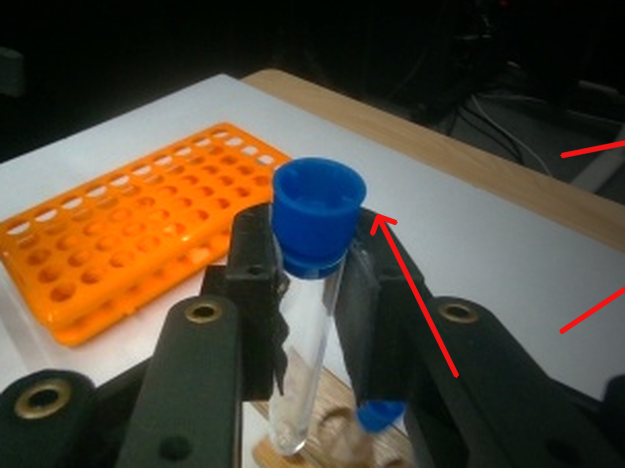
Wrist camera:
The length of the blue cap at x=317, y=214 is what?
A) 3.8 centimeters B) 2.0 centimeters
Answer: B
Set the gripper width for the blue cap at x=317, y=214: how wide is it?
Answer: 1.3 centimeters.
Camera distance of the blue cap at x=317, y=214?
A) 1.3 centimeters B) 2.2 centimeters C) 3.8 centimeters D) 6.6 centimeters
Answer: D
